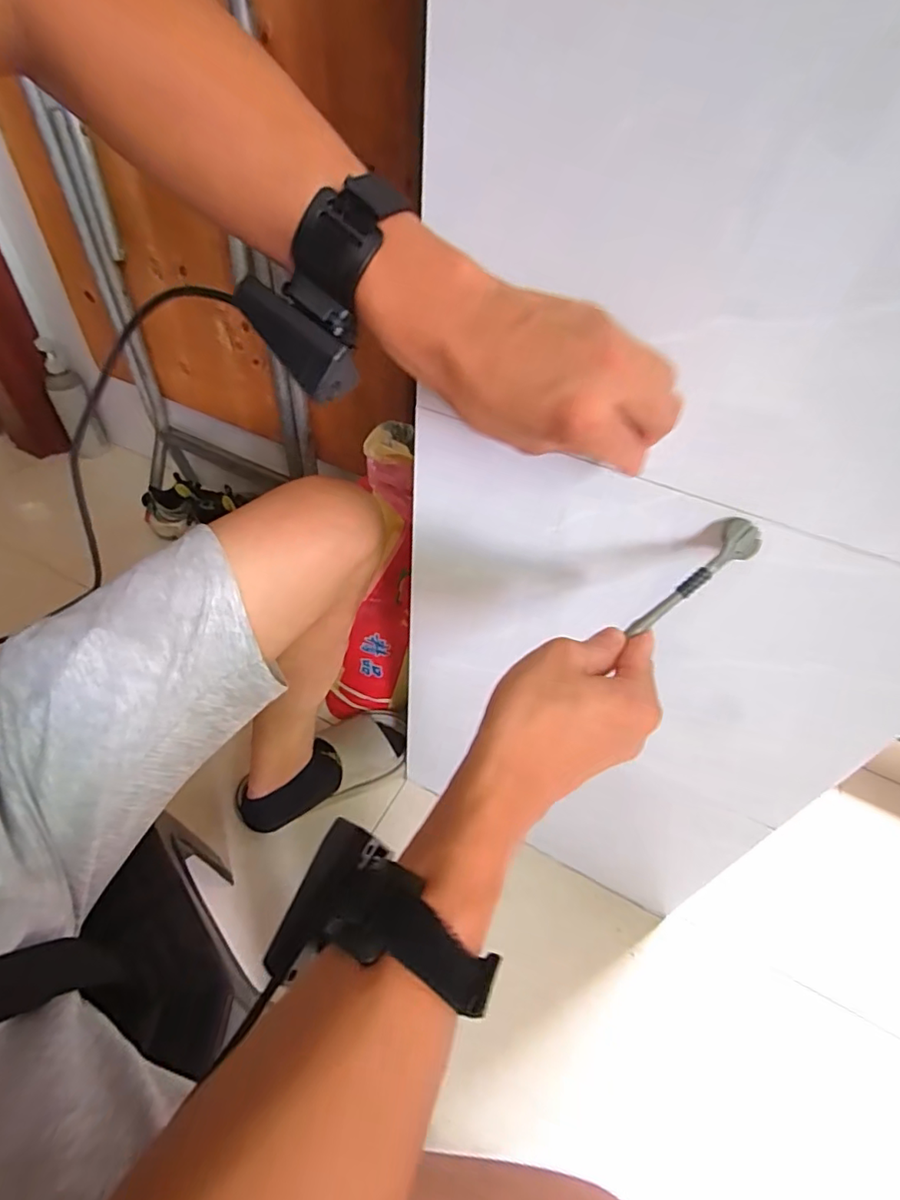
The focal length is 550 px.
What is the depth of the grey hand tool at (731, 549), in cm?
34.0
